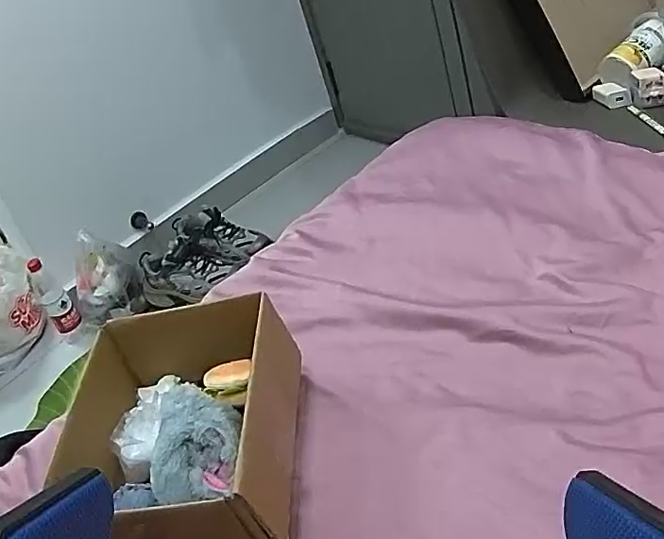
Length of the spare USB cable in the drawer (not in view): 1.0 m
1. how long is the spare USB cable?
The spare USB cable is 1.0 m long.
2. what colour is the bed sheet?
The bed sheet is pink.
3. Depth check: is the spot at pixel [535, 469] in front of the spot at pixel [75, 106] from the camera's point of view? Yes or no?
yes
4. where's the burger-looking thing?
in the open cardboard box
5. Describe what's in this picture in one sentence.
An open cardboard box with a fluffy item and a burger-like item in it sits at the edge of a bed, with shoes, plastic bags and a bottle on the floor by the wall.
6. please estimate depth for the point at [194, 452]
It's 46.9cm away.
